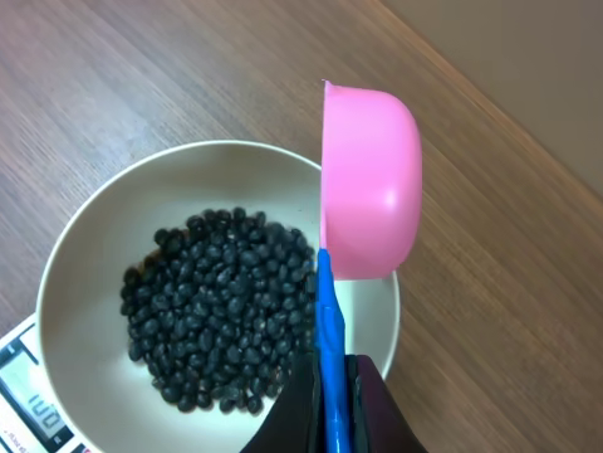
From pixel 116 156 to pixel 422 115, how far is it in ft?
0.89

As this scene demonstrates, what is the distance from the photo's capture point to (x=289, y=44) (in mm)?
392

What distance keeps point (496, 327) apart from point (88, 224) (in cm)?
29.5

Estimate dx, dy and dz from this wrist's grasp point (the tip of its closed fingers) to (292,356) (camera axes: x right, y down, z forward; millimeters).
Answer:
(-13, 42, 148)

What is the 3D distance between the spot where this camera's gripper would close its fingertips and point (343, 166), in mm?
57

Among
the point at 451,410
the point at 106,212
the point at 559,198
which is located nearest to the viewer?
the point at 106,212

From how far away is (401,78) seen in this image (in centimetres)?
39.6

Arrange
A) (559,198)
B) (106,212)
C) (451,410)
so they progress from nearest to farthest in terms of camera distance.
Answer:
(106,212), (451,410), (559,198)

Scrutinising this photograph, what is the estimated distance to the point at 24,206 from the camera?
1.004 ft

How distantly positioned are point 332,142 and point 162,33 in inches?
12.85

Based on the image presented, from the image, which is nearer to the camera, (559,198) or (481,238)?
(481,238)

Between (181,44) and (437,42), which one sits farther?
(437,42)

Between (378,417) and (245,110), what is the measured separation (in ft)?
1.08

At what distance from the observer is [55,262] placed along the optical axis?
0.20m

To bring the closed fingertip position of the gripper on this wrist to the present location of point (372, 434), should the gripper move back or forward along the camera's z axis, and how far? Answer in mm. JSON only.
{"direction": "back", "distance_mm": 35}

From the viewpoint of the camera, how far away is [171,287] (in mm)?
242

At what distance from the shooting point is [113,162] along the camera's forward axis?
326 millimetres

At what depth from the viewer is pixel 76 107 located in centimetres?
33.9

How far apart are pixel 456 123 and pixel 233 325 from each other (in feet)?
0.94

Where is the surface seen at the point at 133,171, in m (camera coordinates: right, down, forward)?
(-0.084, -0.028, 0.214)

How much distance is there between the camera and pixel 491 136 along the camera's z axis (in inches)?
15.18

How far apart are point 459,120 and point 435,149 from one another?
4.7 cm

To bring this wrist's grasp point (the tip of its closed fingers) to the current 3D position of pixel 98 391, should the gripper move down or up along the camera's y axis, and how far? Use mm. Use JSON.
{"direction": "down", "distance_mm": 44}

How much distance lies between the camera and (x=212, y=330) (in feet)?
0.77

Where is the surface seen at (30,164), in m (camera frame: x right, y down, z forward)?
(-0.199, -0.046, 0.318)

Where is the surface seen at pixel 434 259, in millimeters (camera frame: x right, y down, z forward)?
(111, 28, 331)
